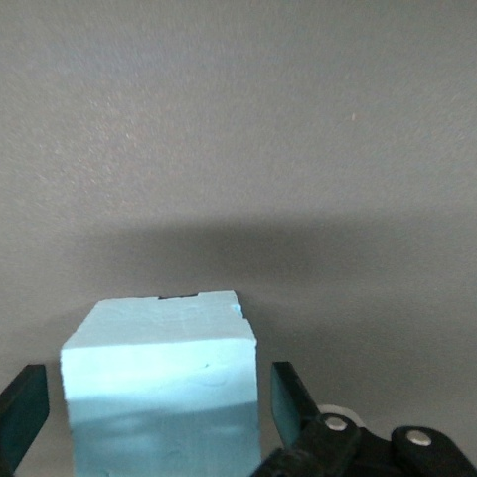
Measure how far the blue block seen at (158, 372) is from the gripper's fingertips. 5.4 centimetres.
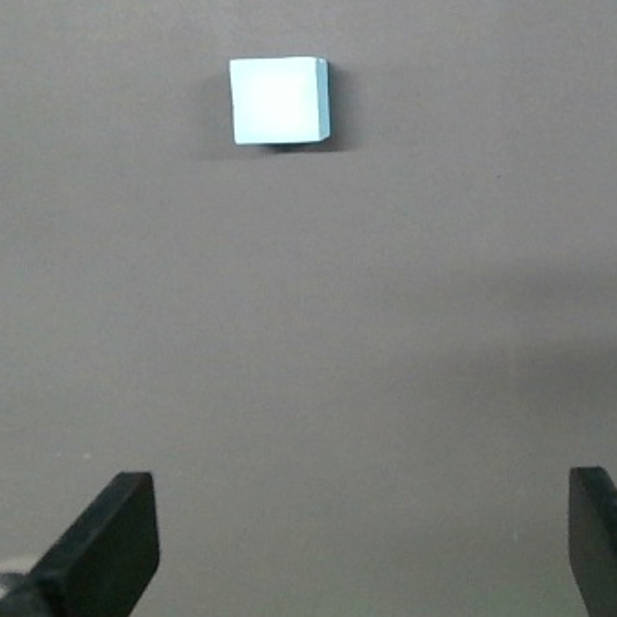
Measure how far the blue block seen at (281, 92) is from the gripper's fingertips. 39.1 centimetres.
